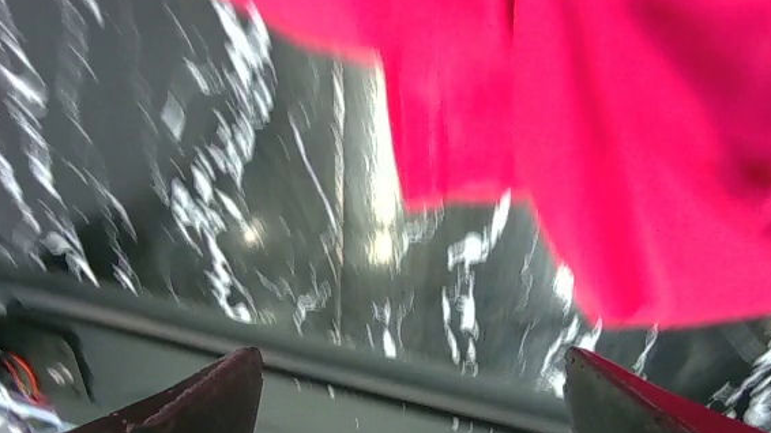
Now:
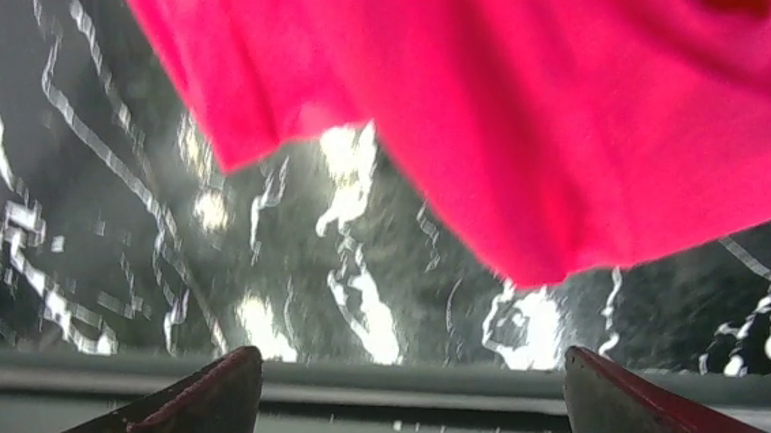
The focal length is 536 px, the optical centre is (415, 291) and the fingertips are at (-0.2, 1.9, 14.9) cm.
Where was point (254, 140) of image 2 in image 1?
[430, 193]
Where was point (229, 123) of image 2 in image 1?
[419, 182]
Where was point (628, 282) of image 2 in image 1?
[660, 342]
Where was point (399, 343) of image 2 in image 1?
[478, 358]
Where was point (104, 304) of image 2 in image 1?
[264, 284]
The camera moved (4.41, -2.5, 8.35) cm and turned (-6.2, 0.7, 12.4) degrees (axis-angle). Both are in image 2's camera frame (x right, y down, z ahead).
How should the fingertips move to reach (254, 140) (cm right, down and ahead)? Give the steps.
In image 1: (430, 193)
Lens distortion: small
With the camera's turn undone = (430, 193) rotated by (6.2, -0.7, -12.4) degrees = (395, 132)
Parallax in x = 395 - 254 = 141 px
Pixels from centre = 395 - 415 = -20 px
Depth = (focal length · move right - pixels from centre · move ahead) / parallax = (536 · 4.41 - (-20) · 8.35) / 141 = (2363.76 - (-167)) / 141 = 2530.76 / 141 = 17.9 cm
Right of the camera = (x - centre x) · depth / focal length = (254 - 415) · 17.9 / 536 = -5.4 cm
Down from the camera = (y - centre y) · depth / focal length = (140 - 291) · 17.9 / 536 = -5.0 cm
Offset = (right, down, depth) - fingertips = (-5.4, -5.0, 17.9) - (-0.2, 1.9, 14.9) = (-5.2, -6.9, 3.0) cm
Between the fingers? no
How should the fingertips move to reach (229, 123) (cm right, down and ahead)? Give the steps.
In image 1: (419, 182)
Lens distortion: small
With the camera's turn undone = (419, 182) rotated by (6.2, -0.7, -12.4) degrees = (382, 123)
Parallax in x = 382 - 229 = 153 px
Pixels from centre = 382 - 415 = -33 px
Depth = (focal length · move right - pixels from centre · move ahead) / parallax = (536 · 4.41 - (-33) · 8.35) / 153 = (2363.76 - (-275.55)) / 153 = 2639.31 / 153 = 17.3 cm
Right of the camera = (x - centre x) · depth / focal length = (229 - 415) · 17.3 / 536 = -6.0 cm
Down from the camera = (y - centre y) · depth / focal length = (123 - 291) · 17.3 / 536 = -5.4 cm
Offset = (right, down, depth) - fingertips = (-6.0, -5.4, 17.3) - (-0.2, 1.9, 14.9) = (-5.8, -7.3, 2.4) cm
Between the fingers? no
